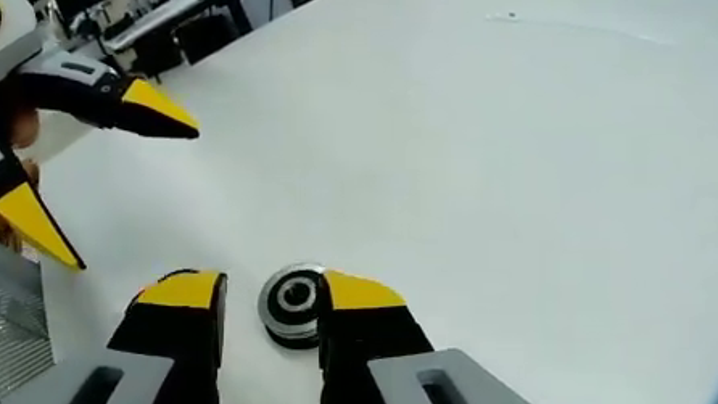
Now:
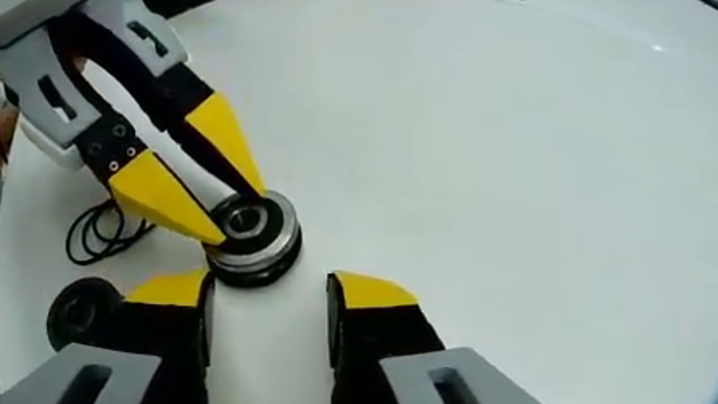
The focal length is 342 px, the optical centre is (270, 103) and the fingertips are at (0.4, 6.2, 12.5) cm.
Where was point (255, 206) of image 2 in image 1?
[304, 280]
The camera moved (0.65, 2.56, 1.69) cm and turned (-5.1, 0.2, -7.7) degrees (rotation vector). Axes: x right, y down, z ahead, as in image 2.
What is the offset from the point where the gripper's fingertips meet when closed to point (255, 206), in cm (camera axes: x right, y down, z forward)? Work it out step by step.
Same point in image 1: (304, 280)
Lens distortion: too large to triangulate
Estimated depth ~ 14.0 cm
Right of the camera ~ -0.6 cm
Down from the camera ~ 4.4 cm
Offset = (right, down, depth) - fingertips = (-0.6, 4.4, 14.0) - (0.4, 6.2, 12.5) = (-1.0, -1.8, 1.5) cm
Between the fingers? no
